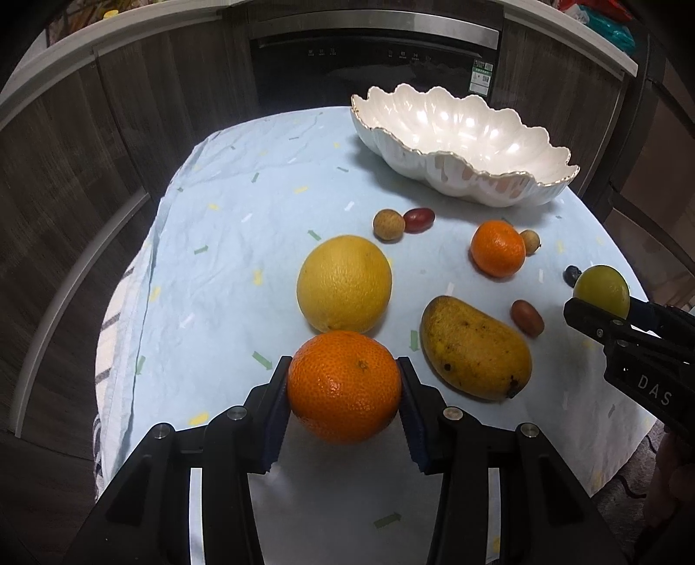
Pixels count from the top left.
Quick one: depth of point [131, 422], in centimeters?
About 12.4 cm.
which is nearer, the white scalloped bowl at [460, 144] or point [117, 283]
The white scalloped bowl at [460, 144].
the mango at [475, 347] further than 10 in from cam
Nope.
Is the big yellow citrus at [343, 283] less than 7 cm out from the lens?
Nope.
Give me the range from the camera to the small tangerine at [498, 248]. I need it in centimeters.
About 17.0 cm.
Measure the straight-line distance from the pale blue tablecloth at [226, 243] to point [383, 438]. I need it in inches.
About 7.6 in.
